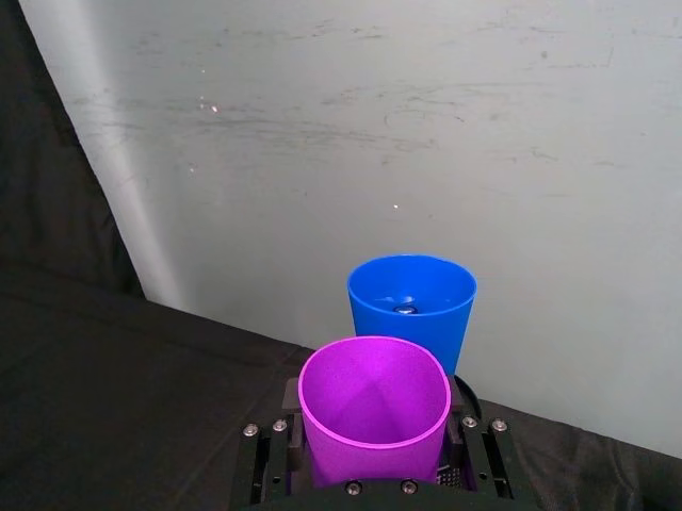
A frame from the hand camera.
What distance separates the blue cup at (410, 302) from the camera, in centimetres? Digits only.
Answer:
23
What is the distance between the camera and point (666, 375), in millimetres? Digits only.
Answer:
587
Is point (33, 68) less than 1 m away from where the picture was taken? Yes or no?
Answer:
yes
